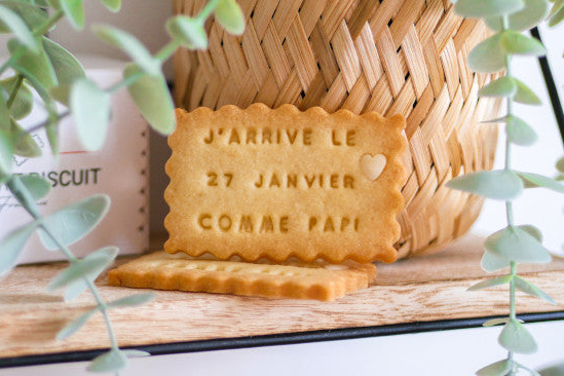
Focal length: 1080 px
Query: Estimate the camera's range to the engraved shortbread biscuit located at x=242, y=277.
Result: Roughly 37 centimetres.
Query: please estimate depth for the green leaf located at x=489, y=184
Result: Roughly 32 centimetres.
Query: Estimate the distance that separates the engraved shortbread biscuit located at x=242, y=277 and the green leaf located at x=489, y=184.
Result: Roughly 9 centimetres.
